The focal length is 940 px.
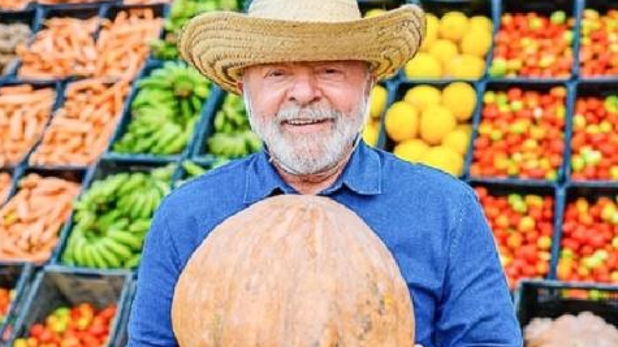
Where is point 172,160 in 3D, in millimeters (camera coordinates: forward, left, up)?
(4896, 717, 68)

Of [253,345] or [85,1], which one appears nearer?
[253,345]

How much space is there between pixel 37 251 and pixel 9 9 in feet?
7.38

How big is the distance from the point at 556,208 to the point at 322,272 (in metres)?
3.09

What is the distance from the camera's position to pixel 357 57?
195 centimetres

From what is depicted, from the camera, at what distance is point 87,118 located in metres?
5.39

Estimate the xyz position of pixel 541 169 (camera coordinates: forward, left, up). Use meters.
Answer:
(4.72, -1.12, 0.02)

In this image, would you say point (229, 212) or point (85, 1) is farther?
point (85, 1)

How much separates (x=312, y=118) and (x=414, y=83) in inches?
130

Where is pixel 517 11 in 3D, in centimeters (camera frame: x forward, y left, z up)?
(562, -120, 94)

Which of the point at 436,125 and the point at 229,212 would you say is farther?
the point at 436,125

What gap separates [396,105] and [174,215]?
121 inches

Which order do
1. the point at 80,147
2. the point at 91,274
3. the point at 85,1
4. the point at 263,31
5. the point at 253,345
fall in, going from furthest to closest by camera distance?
the point at 85,1, the point at 80,147, the point at 91,274, the point at 263,31, the point at 253,345

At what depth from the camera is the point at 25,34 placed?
610 centimetres

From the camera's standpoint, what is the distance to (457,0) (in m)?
5.57

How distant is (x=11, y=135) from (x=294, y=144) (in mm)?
3855

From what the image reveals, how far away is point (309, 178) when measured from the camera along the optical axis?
202 centimetres

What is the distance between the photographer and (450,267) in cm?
192

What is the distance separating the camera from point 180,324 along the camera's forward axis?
67.3 inches

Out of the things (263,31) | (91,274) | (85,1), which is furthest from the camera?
(85,1)

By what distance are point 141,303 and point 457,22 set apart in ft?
12.8

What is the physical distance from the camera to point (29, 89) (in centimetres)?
565

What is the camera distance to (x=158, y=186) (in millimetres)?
4784
